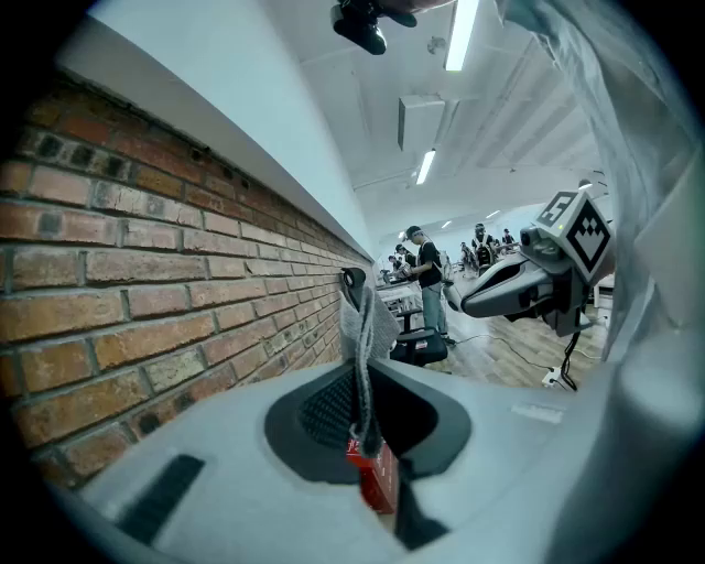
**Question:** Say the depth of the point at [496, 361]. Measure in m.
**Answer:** I'd say 1.186 m.

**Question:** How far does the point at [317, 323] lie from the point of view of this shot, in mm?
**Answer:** Close to 758 mm.

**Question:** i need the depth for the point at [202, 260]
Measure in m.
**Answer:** Around 0.284 m.

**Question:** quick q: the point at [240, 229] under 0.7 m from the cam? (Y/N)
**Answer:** Y

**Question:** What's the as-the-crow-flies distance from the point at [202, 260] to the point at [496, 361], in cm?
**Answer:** About 205.7 cm, straight-line.

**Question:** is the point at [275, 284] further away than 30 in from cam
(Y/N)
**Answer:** N

